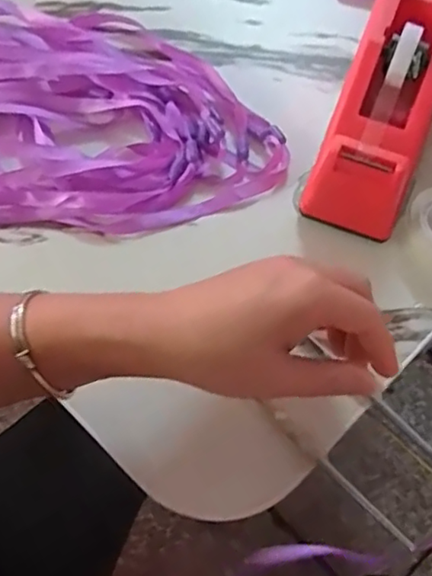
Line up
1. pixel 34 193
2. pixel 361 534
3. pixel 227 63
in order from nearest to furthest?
pixel 34 193, pixel 227 63, pixel 361 534

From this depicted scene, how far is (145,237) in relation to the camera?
0.388 meters

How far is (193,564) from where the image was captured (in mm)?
978

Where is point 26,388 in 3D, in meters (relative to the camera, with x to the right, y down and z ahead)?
(-0.091, 0.049, 0.287)

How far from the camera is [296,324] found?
267 mm

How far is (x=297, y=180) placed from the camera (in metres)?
0.408

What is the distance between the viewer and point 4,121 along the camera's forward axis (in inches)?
16.18

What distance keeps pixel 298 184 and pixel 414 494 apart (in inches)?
32.06

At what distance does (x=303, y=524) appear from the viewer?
3.464 ft

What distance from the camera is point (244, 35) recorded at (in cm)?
46.2

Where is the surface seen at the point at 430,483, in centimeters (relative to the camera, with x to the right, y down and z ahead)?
(38.4, 35.0, 103.4)

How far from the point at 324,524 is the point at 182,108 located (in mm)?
857

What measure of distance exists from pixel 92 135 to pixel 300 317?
0.227 m

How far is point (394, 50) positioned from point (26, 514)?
16.59 inches

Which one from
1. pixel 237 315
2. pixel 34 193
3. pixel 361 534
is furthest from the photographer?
pixel 361 534

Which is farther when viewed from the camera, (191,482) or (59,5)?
(59,5)

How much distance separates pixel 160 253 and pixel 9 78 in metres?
0.157

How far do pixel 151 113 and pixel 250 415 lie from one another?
8.38 inches

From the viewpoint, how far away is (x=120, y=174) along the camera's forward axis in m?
0.398

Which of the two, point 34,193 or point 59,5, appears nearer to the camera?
point 34,193

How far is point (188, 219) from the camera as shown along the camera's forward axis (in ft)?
1.291

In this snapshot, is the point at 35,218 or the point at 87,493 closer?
the point at 35,218

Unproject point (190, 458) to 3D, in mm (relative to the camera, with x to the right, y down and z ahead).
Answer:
(-15, 96, 332)
